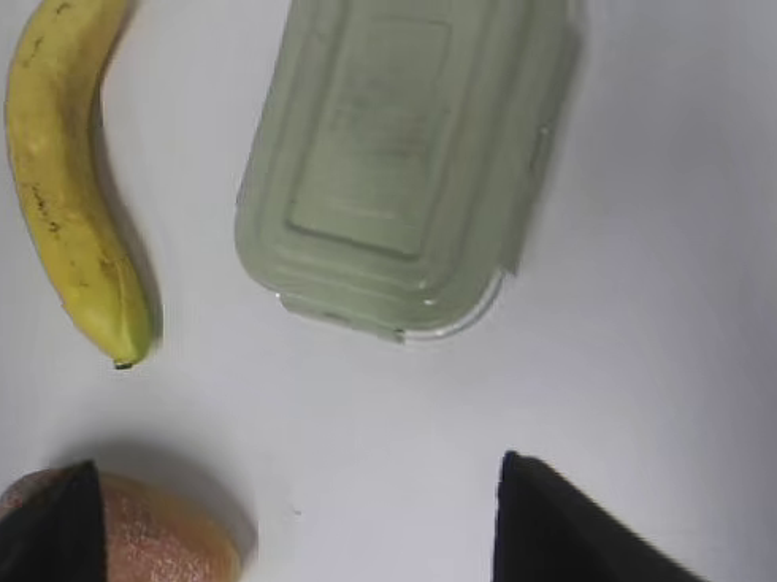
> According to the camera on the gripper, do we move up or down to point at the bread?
Down
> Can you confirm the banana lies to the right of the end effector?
No
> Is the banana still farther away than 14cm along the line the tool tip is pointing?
Yes
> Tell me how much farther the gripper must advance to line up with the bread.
Around 14.5cm
